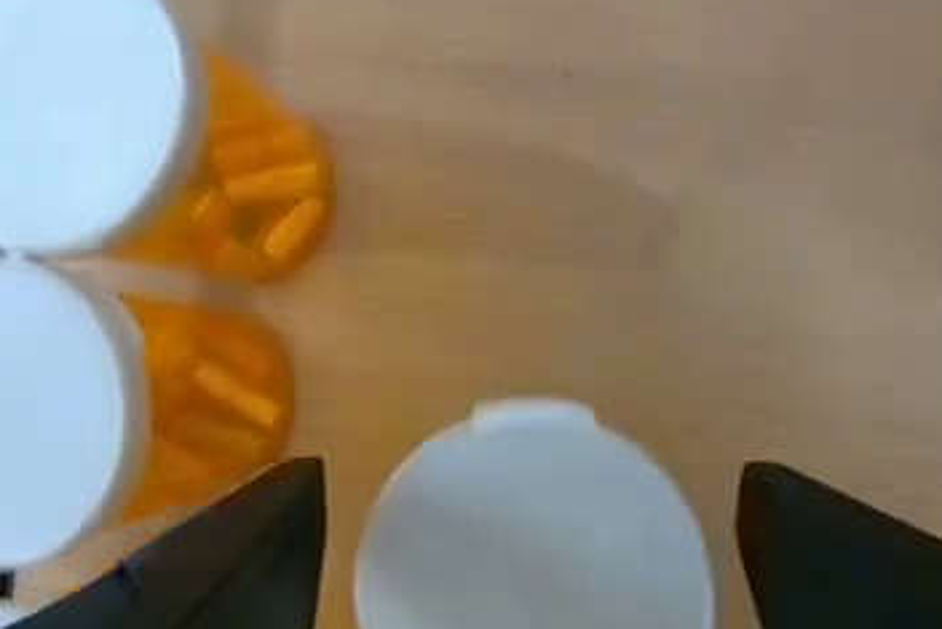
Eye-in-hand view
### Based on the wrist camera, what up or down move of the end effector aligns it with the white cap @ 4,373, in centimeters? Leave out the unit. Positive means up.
1.3

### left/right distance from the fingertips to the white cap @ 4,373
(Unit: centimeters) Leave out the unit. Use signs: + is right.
-7.4

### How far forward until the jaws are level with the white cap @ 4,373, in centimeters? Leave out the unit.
1.3

